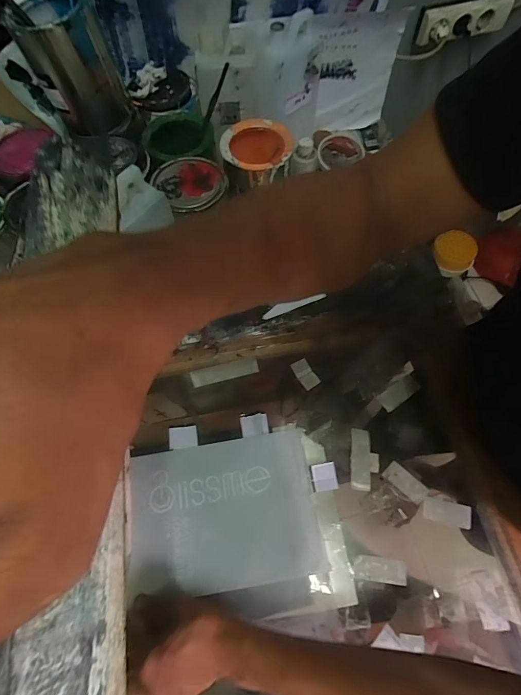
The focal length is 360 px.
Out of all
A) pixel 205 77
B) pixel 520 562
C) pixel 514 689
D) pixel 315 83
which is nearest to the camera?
pixel 514 689

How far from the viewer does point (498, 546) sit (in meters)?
0.443

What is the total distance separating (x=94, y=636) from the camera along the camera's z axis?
111 millimetres

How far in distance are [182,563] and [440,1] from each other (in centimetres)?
105.6

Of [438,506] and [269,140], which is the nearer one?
[438,506]

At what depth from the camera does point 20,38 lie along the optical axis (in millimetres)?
426

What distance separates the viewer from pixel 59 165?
174mm

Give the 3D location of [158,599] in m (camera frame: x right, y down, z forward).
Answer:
(-0.118, 0.291, 0.419)

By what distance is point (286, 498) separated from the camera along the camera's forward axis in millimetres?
467

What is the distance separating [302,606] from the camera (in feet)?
1.388

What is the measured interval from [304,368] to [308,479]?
155 mm

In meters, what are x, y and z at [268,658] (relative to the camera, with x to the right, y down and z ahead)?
(0.006, 0.271, 0.319)

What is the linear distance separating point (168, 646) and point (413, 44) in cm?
107.8

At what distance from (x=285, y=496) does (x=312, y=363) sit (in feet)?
0.620

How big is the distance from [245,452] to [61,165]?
0.400 metres

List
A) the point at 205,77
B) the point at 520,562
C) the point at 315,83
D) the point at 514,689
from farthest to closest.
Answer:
the point at 315,83
the point at 205,77
the point at 520,562
the point at 514,689

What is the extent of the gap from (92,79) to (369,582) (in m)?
0.742

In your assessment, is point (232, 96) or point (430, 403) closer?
point (430, 403)

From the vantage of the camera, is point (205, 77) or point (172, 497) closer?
point (172, 497)

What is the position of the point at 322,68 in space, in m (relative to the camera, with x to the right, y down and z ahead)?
(0.111, -0.499, 0.635)

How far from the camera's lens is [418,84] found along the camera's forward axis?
0.788m

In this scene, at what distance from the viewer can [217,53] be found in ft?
1.711

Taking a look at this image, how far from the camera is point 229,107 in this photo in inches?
22.87
